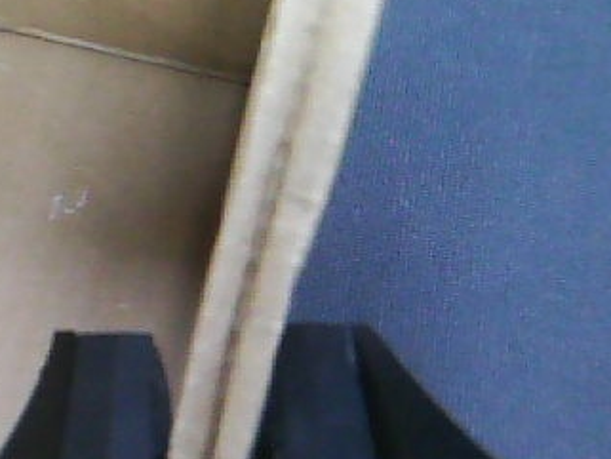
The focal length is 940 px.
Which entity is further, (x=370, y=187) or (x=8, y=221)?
(x=370, y=187)

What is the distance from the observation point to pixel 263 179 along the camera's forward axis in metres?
0.09

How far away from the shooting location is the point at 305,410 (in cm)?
9.5

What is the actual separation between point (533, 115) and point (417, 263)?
8.6 cm

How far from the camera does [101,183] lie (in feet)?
0.96

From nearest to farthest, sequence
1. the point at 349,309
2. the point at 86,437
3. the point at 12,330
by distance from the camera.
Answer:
1. the point at 86,437
2. the point at 12,330
3. the point at 349,309

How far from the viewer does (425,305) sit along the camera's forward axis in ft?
1.23

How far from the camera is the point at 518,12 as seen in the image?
41.9 centimetres

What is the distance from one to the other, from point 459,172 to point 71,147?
0.17 metres

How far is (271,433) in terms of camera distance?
0.09 meters

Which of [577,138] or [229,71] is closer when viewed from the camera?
[229,71]

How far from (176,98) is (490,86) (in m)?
0.16

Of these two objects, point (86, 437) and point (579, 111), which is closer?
point (86, 437)

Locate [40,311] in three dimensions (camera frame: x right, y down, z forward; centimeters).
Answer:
(-7.9, 2.5, 27.9)

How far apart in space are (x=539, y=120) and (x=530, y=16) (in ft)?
0.16

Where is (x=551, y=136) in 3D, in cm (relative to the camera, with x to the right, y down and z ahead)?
(10.1, -3.9, 40.5)

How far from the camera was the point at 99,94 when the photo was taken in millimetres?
300

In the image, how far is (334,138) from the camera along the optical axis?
0.09 meters

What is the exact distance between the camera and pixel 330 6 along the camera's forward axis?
0.09 metres

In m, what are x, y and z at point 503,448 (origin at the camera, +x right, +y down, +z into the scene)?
(0.072, 0.080, 0.368)

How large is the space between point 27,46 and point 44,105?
2.2cm

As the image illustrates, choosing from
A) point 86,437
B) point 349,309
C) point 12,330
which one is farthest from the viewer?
point 349,309

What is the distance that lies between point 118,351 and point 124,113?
0.21 metres
